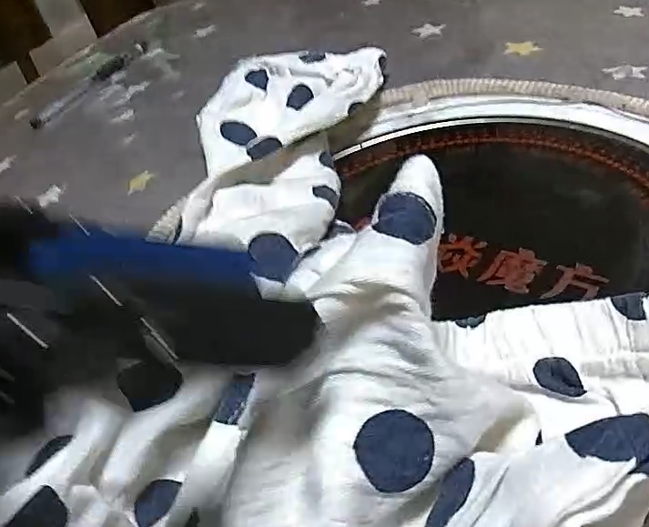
Going straight from the surface at [535, 40] to the surface at [475, 366] covers 293 mm.
The vector from the surface at [285, 460] to the surface at [409, 18] has a length of 408 mm.
In camera coordinates, the surface at [535, 40] has a depth of 424 mm.
Comparing the surface at [613, 176] with the surface at [409, 18], the nearer to the camera is the surface at [613, 176].
With the surface at [285, 460] set to zero depth, the surface at [25, 121] sits at 389 mm.
Along the camera's viewing axis, the surface at [106, 494] is 187 mm out.
Straight-line distance, the surface at [25, 121] to the surface at [613, 176]: 504 mm.
